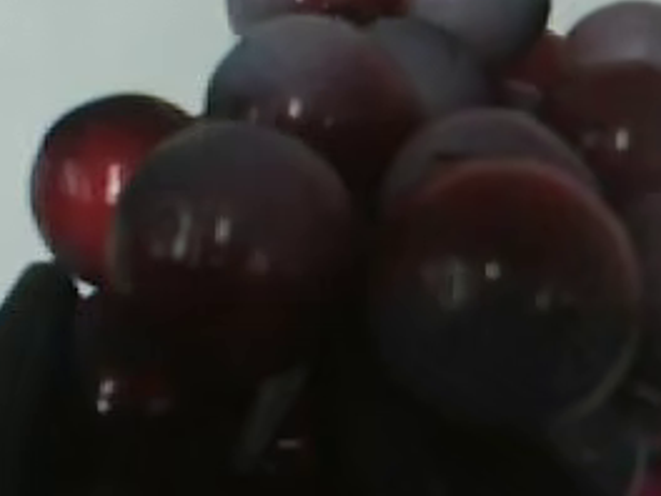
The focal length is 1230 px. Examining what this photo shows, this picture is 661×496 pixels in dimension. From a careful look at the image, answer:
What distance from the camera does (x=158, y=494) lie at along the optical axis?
0.099m

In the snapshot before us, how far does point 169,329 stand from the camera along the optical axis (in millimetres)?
97

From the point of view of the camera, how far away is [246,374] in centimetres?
9.8

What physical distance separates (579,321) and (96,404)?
4.0cm

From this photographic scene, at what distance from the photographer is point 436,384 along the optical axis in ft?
0.296

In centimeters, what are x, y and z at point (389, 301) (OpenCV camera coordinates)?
(0.4, 0.4, 9.2)

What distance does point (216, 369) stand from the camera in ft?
0.320

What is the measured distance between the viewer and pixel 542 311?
8.7 cm

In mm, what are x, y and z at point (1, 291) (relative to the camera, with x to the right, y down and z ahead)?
(-90, 12, 334)

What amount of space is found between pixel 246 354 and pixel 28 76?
25.5 centimetres

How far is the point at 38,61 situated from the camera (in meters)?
0.333

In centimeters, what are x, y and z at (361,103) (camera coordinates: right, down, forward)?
(0.3, -1.3, 11.0)

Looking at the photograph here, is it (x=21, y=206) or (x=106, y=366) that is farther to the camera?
(x=21, y=206)

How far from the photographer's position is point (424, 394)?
92 mm

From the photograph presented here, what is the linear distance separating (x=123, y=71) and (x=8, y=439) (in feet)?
0.844

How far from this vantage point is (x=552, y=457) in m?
0.088

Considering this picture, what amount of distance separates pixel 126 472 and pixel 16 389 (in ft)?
0.041

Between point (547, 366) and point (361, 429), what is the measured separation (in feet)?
0.049
